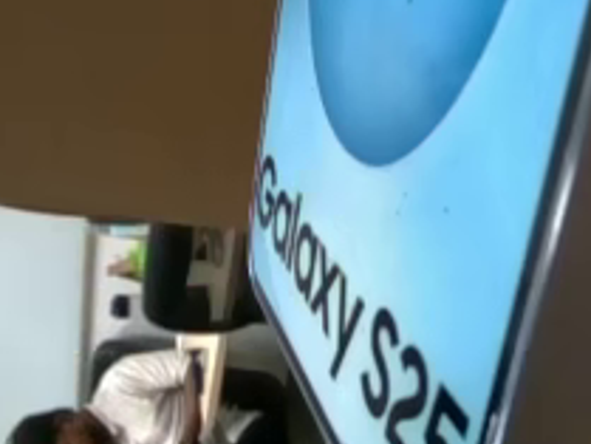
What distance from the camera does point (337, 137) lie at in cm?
8.6

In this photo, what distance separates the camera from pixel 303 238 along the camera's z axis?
3.71 inches

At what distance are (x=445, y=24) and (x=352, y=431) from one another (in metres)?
0.03

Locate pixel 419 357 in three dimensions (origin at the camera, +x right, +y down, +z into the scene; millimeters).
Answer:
(9, 9, 63)

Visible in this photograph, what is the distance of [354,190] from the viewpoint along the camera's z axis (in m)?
0.08

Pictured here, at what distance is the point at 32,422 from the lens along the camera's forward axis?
2387 mm

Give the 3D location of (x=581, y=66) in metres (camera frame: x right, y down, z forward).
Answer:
(0.014, -0.008, 0.046)

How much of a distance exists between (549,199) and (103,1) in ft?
2.42

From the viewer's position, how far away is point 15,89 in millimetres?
766

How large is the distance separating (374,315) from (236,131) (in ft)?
2.46

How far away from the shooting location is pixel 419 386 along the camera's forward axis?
0.06m

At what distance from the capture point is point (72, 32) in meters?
0.75

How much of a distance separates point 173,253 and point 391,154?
1.61m

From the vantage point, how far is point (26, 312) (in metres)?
2.59

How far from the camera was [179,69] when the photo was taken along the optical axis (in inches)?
30.70

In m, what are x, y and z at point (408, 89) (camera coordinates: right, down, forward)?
(0.009, -0.010, 0.069)
